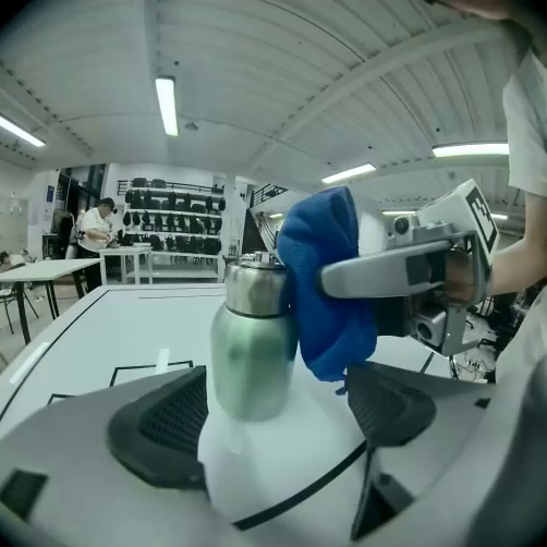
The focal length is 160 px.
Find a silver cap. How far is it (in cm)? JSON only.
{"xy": [256, 283], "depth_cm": 10.6}
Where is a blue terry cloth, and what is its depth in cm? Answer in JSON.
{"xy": [319, 233], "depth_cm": 12.1}
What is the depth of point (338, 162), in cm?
267.4
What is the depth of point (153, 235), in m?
2.581
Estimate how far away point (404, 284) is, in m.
0.109
